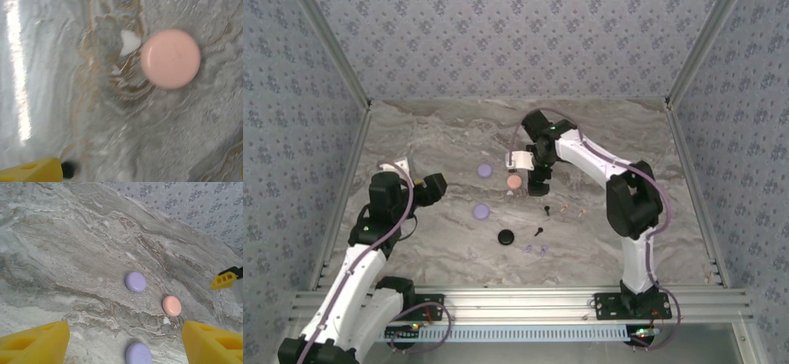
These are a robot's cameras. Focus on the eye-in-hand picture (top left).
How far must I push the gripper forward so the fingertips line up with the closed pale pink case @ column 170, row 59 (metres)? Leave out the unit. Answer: 0.074
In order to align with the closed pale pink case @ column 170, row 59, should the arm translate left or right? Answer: right
